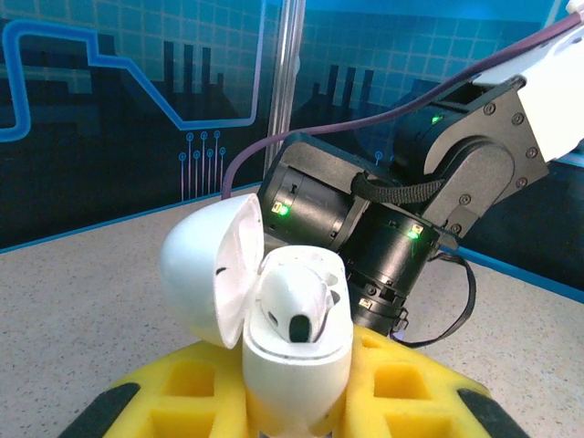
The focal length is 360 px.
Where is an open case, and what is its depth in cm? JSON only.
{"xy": [297, 360], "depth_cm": 5.7}
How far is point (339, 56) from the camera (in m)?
0.782
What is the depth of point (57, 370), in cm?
32.5
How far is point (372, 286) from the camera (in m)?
0.231
